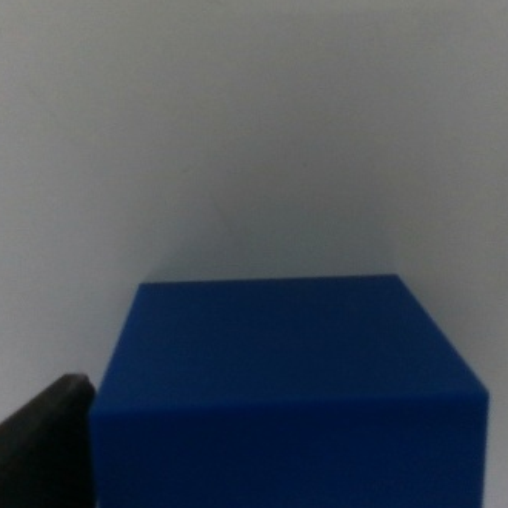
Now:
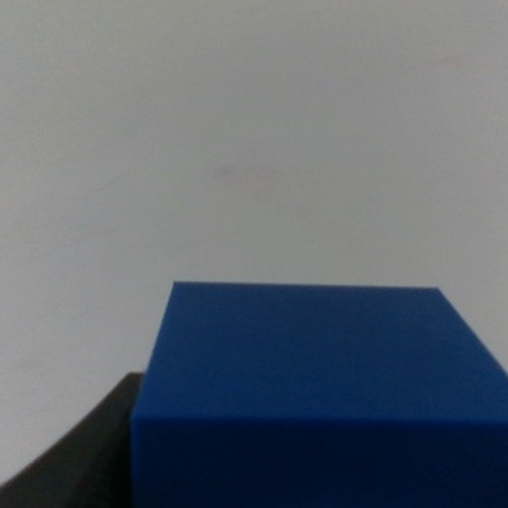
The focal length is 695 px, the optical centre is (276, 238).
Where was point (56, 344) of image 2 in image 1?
out of view
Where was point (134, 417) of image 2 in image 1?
on the gripper
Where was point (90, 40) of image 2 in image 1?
out of view
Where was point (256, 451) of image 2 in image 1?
moved
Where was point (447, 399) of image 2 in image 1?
on the gripper
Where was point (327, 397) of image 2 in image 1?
on the gripper
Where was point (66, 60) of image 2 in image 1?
out of view
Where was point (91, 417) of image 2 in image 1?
on the gripper
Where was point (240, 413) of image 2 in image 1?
on the gripper
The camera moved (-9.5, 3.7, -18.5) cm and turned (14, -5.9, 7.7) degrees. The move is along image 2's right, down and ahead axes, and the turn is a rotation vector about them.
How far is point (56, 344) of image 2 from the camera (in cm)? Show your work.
In image 1: out of view, so can't triangulate
Depth ≈ 33.8 cm
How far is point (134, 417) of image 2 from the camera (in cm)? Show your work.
In image 1: it moves with the camera, so can't triangulate
Depth ≈ 9.9 cm
